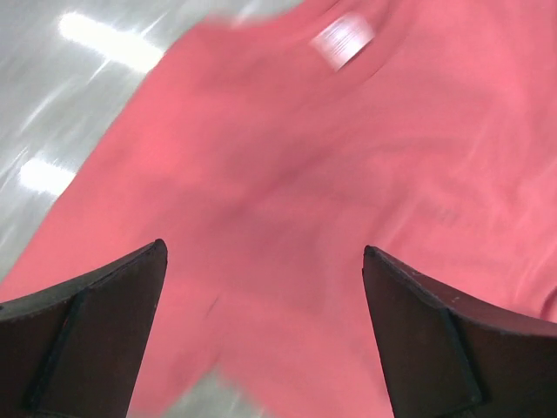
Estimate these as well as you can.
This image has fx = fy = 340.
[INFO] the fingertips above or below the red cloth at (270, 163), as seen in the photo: below
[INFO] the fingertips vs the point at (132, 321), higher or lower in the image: higher
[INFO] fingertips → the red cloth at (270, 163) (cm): 15.5
